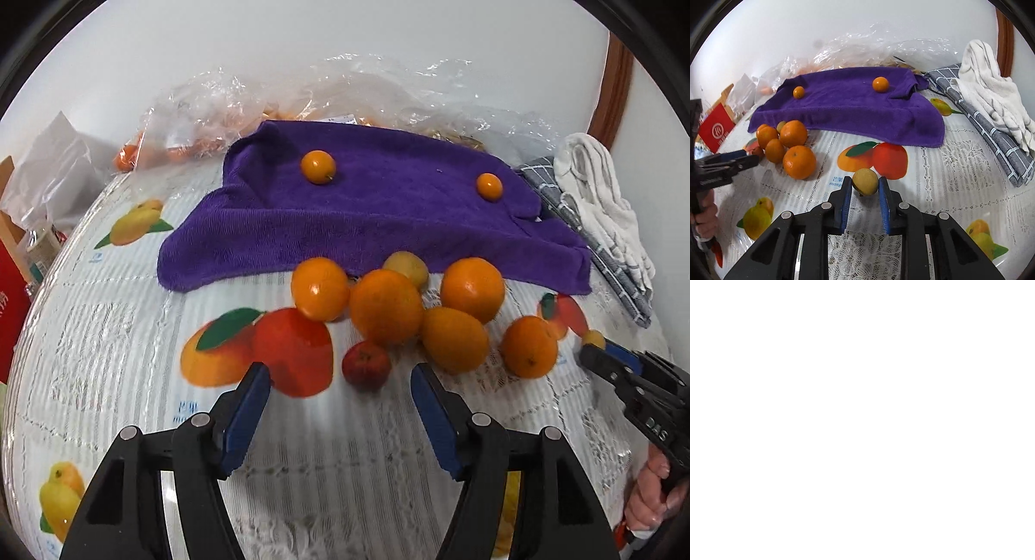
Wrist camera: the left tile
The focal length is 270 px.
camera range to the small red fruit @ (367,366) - 117 mm
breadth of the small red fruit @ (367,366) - 23 mm
